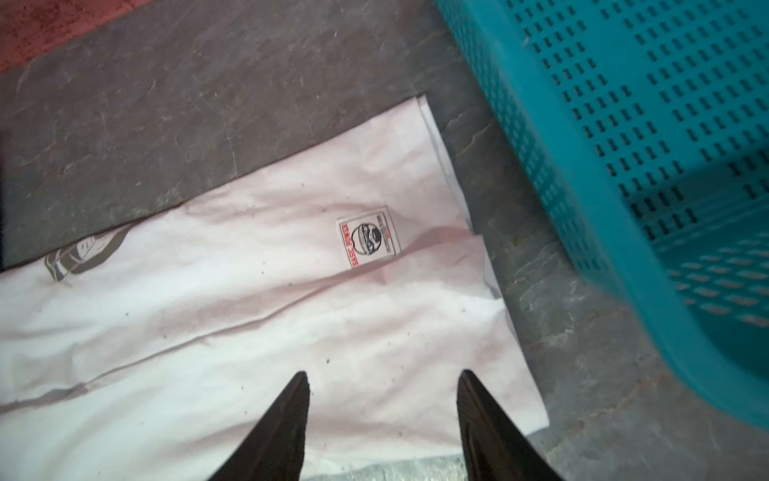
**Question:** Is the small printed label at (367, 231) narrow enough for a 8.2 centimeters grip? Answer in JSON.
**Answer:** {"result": true}

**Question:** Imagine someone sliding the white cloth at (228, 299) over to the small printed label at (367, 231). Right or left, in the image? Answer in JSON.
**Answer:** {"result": "right"}

